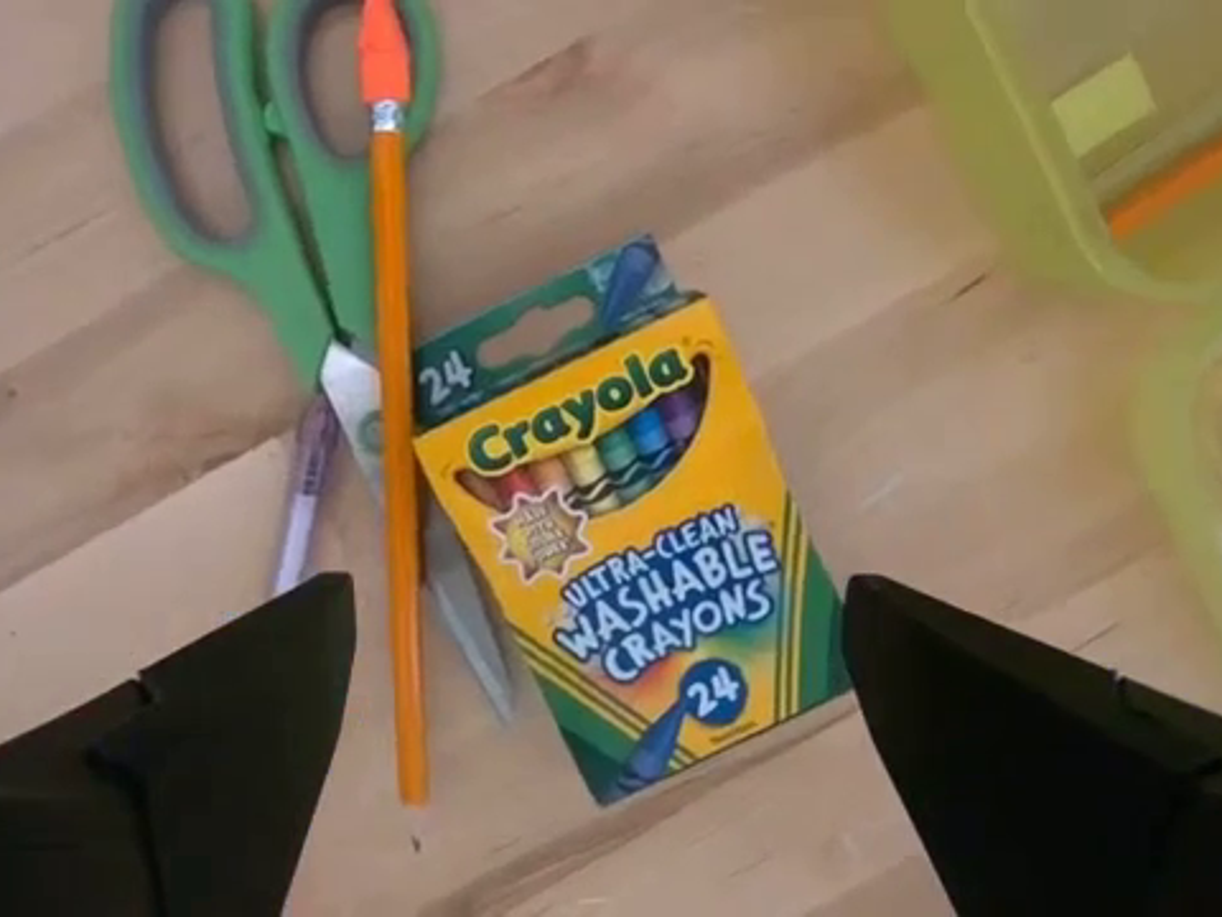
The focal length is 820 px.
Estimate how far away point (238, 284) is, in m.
0.210
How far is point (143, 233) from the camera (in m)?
0.210
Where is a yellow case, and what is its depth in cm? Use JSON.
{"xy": [1151, 240], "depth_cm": 20.5}
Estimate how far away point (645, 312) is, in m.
0.195
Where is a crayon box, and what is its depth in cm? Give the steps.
Pixel: (630, 551)
Edge pixels: (524, 293), (734, 749)
Apparent span = sqrt((734 - 524)^2 + (749 - 293)^2) = 502 px
Physical span ≈ 12.2 cm
Distance from the camera = focal length * physical span / apparent span = 820 * 12.2 / 502 = 19.9 cm
